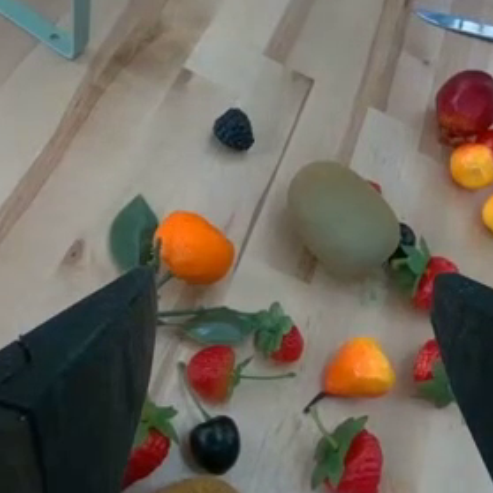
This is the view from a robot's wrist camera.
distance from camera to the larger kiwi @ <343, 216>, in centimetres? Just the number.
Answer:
31.9
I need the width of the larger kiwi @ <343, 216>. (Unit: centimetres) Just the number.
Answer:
7.2
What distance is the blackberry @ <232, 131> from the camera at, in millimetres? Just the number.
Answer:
357
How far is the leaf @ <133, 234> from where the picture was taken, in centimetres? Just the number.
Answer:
31.6
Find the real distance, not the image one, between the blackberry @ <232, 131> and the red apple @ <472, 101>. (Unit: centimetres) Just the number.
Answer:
17.6
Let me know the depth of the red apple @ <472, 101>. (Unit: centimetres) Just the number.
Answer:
40.2
